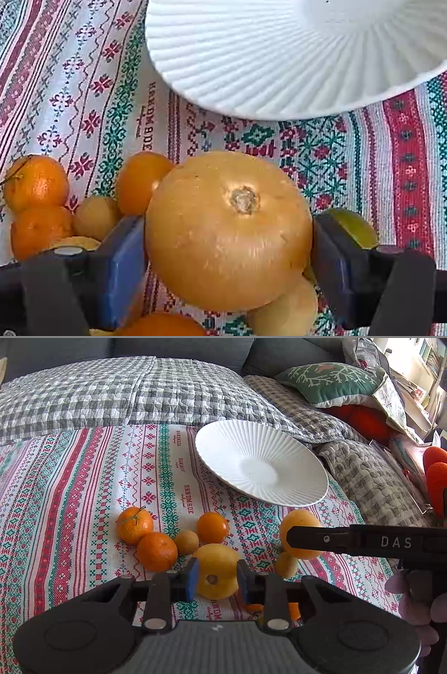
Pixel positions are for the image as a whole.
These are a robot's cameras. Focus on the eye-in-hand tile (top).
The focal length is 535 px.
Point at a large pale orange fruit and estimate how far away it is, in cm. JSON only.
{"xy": [230, 230], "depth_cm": 12.8}
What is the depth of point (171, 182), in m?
0.141
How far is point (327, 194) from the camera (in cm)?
21.3
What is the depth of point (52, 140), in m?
0.327
